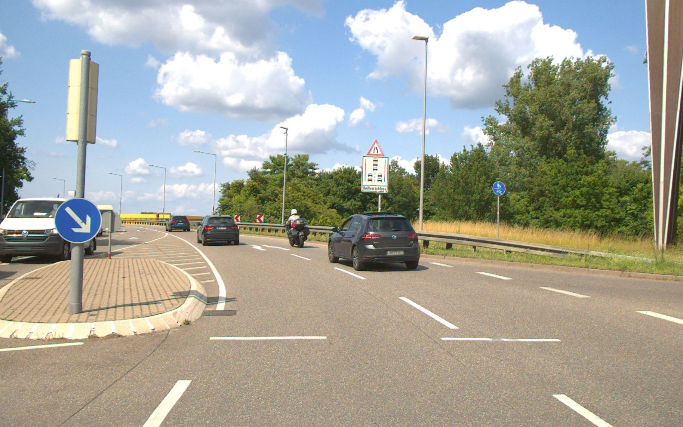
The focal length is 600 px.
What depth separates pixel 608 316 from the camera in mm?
9145

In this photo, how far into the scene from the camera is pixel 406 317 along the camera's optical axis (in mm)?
9112

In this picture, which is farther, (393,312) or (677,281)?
(677,281)

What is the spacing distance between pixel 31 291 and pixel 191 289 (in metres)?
2.77

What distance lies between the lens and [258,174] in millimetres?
71013

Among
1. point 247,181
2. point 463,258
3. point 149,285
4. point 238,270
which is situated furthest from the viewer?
point 247,181

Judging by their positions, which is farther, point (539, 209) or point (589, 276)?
point (539, 209)

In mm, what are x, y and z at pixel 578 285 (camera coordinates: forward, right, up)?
(12731, 4986, -1455)

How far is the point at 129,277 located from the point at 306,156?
62.6 metres

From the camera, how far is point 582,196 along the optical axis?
62.2 m

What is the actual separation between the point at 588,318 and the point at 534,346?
237 centimetres

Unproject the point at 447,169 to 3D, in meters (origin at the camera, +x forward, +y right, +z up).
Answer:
(74.21, 13.00, 5.14)

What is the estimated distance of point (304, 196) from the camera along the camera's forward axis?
69776mm

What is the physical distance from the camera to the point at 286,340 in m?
7.32

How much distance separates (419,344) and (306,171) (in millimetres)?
66602

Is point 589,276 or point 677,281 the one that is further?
point 589,276

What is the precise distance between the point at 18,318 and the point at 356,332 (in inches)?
177

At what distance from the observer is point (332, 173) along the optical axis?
240 feet

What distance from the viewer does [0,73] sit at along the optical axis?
35939 millimetres

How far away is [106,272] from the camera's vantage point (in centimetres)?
1392

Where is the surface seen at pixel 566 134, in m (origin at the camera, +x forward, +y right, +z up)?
(77.09, 28.81, 9.63)

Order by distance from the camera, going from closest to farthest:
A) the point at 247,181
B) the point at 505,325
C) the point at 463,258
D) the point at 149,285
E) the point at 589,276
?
1. the point at 505,325
2. the point at 149,285
3. the point at 589,276
4. the point at 463,258
5. the point at 247,181

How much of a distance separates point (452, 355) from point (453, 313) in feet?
9.14
